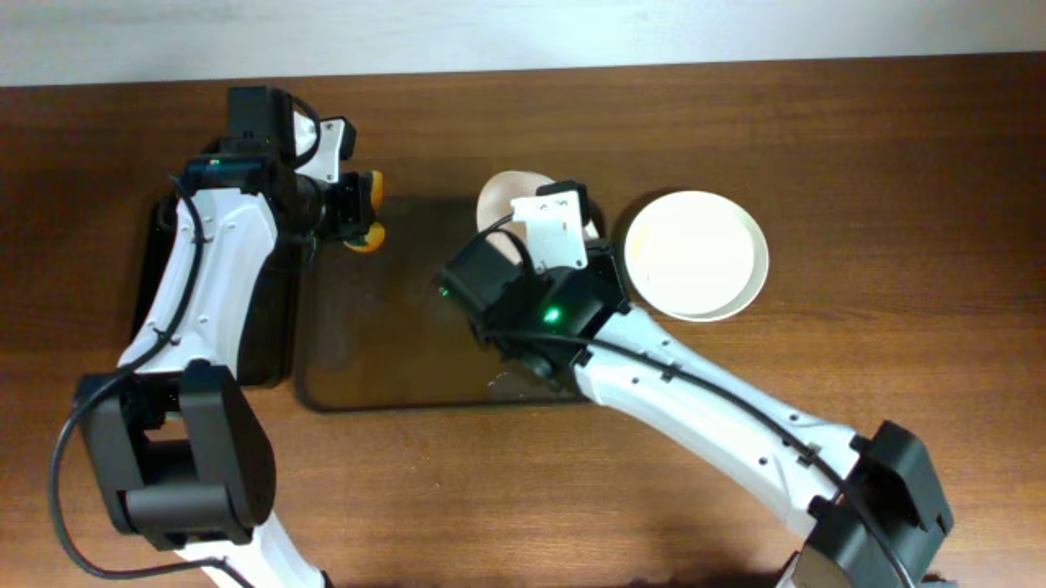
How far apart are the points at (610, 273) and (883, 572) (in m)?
0.324
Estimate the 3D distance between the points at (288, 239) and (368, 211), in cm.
10.4
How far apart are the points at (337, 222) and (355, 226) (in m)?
0.020
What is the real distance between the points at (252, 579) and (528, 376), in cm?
26.5
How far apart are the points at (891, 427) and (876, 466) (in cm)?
4.5
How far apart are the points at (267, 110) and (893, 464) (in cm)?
56.3
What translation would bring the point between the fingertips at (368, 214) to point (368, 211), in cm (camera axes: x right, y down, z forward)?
0.3, -0.2, -1.3
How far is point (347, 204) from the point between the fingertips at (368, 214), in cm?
10.4
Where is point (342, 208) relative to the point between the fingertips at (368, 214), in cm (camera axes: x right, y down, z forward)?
-0.6, 0.4, -10.4
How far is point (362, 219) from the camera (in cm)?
76.5
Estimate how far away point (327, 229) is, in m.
0.768
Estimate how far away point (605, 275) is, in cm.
67.0
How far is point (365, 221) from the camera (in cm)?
76.8
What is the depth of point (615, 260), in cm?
65.8
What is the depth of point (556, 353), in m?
0.517
